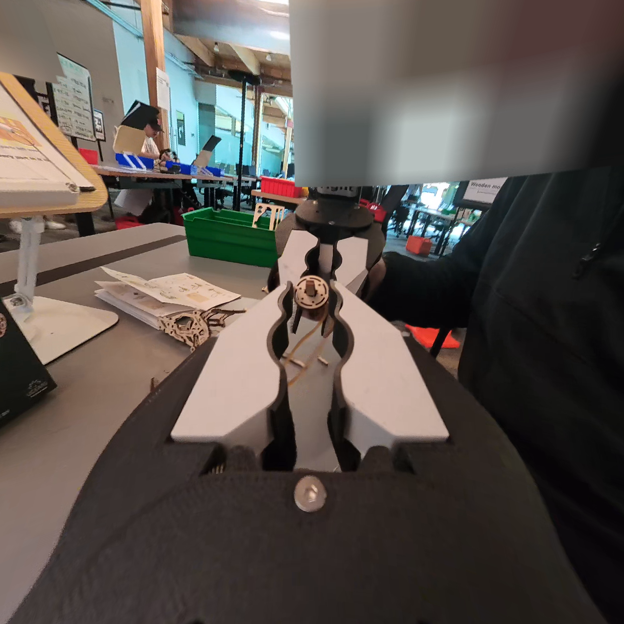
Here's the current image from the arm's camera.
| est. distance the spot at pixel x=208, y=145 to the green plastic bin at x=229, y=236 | 350.3 cm |
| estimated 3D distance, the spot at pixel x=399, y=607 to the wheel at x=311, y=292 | 12.4 cm |
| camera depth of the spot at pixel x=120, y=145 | 227.7 cm |
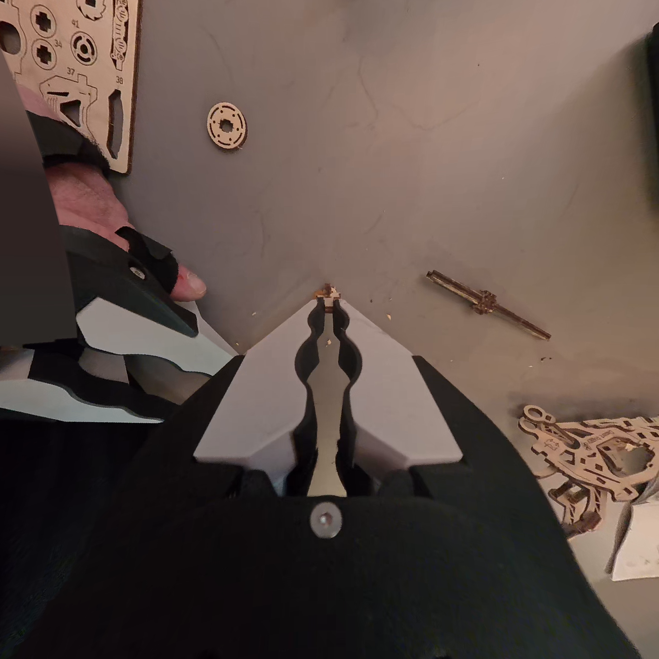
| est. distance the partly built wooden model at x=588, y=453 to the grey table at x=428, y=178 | 19.7 cm |
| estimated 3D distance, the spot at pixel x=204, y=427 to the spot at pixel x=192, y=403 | 1.0 cm |
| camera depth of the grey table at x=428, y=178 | 15.6 cm |
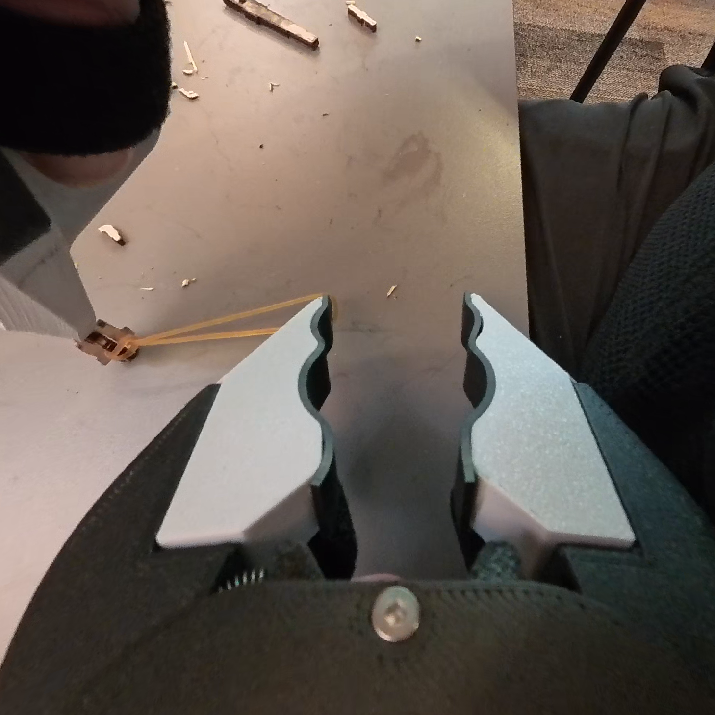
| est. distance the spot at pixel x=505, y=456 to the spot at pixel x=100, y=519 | 7.0 cm |
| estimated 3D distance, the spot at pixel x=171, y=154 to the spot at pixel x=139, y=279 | 6.2 cm |
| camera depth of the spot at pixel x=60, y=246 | 8.6 cm |
